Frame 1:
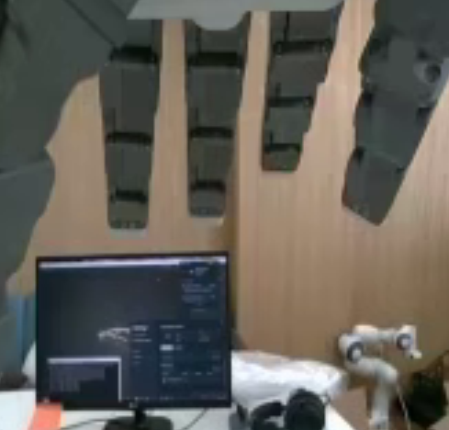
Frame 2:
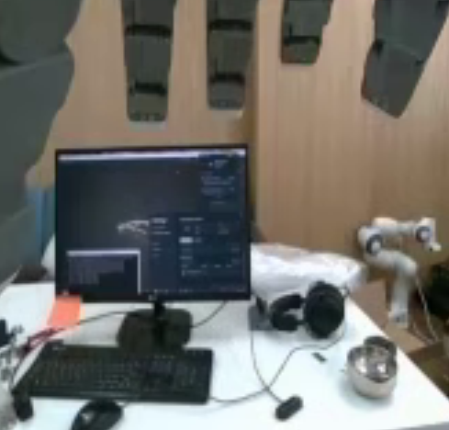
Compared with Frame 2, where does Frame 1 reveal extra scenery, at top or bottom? top
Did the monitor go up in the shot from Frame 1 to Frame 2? yes
